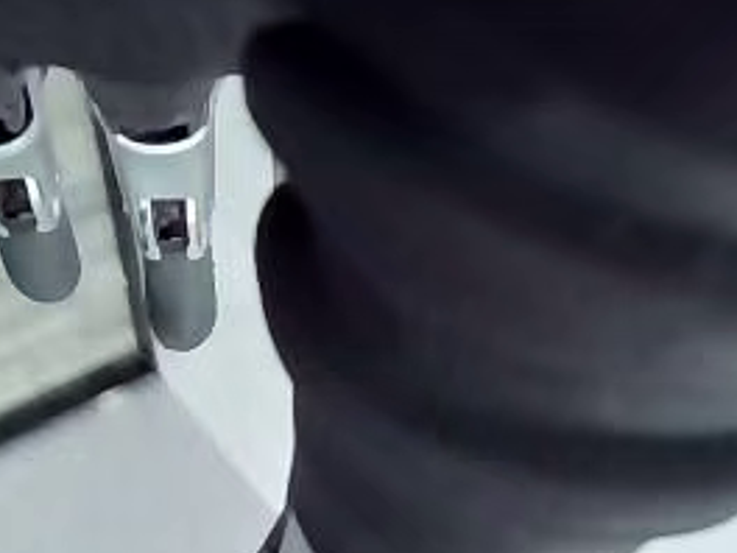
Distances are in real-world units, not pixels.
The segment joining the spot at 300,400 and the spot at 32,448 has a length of 43.7 inches.
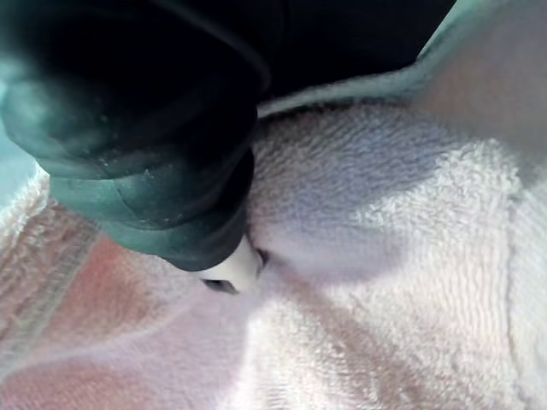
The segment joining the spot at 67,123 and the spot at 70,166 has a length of 0.6 inches.
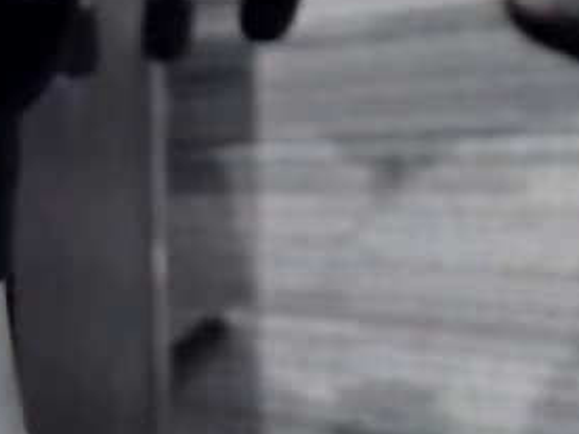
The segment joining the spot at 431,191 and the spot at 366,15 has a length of 6.5 inches.
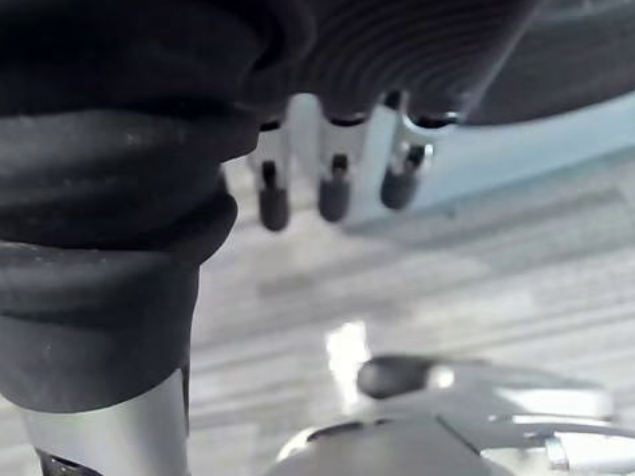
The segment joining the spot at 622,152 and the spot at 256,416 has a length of 24.5 inches.
